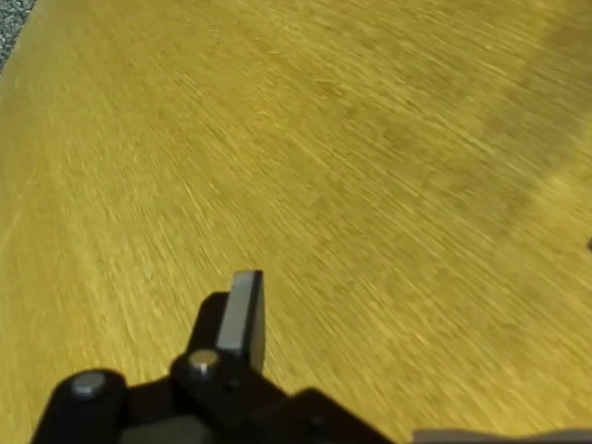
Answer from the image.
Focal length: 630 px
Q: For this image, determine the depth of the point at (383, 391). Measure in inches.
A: Looks like 9.3 in.
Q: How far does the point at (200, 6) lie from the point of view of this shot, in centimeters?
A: Somewhere near 47.8 cm.
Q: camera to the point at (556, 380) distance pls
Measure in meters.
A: About 0.189 m from the camera.
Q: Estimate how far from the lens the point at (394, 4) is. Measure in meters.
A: That's 0.302 m.
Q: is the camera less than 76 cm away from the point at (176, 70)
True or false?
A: true
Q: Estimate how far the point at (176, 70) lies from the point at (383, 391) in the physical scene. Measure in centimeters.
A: About 31.9 cm, straight-line.
